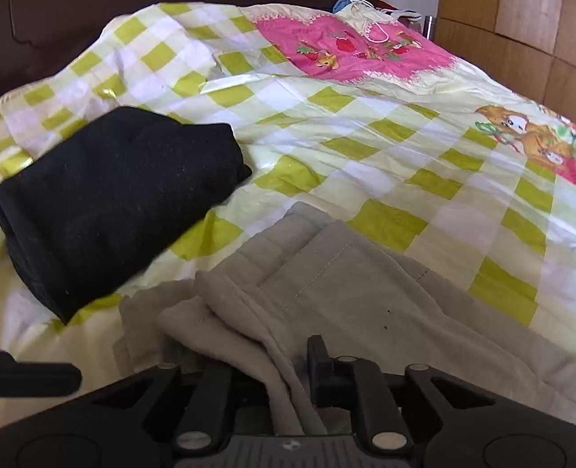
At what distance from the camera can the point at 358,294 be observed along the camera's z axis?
0.549ft

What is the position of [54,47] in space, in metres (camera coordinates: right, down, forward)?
(-0.544, -0.455, 0.552)

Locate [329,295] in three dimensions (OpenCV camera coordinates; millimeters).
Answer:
(20, 30, 163)

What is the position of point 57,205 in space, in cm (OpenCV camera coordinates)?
(-20.2, -3.0, 24.4)

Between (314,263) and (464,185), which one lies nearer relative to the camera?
(314,263)

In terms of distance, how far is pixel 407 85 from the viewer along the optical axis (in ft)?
2.247

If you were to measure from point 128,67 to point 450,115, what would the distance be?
0.606m

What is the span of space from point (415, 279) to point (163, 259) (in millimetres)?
182

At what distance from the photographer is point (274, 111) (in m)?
0.473

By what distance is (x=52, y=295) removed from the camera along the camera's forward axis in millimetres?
183

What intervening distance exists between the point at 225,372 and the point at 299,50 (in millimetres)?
764

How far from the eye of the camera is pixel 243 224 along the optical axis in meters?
0.274

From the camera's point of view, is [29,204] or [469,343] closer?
[469,343]

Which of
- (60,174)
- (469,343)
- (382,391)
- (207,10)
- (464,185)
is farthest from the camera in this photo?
(207,10)

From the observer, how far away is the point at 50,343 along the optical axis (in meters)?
0.174

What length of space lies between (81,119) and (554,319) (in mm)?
622

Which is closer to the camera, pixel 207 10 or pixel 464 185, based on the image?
pixel 464 185

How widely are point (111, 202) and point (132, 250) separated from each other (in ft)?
0.184

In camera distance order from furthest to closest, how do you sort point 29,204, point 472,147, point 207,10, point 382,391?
point 207,10 → point 472,147 → point 29,204 → point 382,391

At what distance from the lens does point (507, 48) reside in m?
1.555

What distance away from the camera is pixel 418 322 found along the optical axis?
0.159 m

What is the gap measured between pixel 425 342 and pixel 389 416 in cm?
10.5

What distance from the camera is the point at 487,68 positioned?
173.4 centimetres
